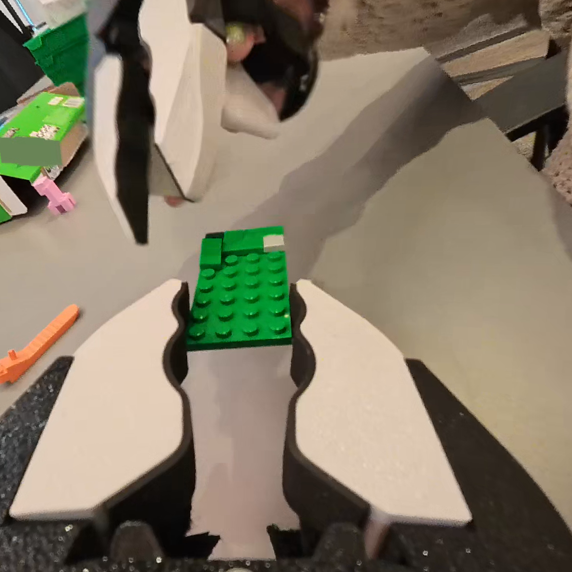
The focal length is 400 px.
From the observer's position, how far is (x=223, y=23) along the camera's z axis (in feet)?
0.482

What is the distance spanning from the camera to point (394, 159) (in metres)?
0.299

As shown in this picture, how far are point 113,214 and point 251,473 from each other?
315mm

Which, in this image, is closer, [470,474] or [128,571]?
[128,571]

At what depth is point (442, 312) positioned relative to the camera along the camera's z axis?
0.197 m

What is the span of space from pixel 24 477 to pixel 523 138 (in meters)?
0.844

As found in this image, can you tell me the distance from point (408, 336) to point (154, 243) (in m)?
0.219

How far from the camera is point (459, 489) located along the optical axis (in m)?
0.068

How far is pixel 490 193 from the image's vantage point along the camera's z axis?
0.802 ft

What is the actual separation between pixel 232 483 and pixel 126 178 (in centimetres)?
13.7

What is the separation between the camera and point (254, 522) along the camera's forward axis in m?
0.150

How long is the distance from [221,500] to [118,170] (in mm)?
144

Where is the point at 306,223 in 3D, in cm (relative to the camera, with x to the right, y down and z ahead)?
(1.2, -4.1, 27.8)

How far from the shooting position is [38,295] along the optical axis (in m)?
0.324

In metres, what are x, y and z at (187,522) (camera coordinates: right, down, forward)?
(-0.041, 0.098, 0.156)

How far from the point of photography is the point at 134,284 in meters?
0.291

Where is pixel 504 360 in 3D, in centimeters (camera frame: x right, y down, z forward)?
(8.5, 3.0, 17.2)

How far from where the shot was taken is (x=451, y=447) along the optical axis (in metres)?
0.075

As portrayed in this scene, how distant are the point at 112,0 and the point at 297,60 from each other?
8.5 cm
